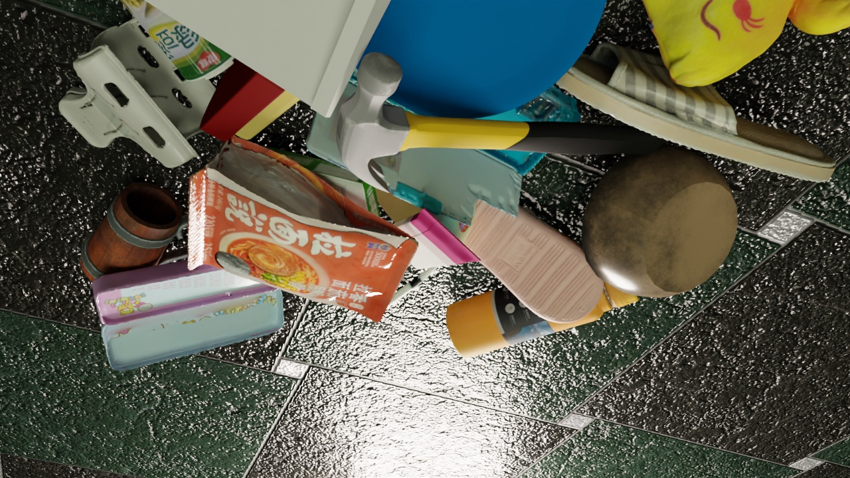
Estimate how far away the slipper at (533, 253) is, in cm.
70.0
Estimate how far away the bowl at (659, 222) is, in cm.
62.4
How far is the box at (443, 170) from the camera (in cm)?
57.2
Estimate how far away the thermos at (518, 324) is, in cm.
77.8
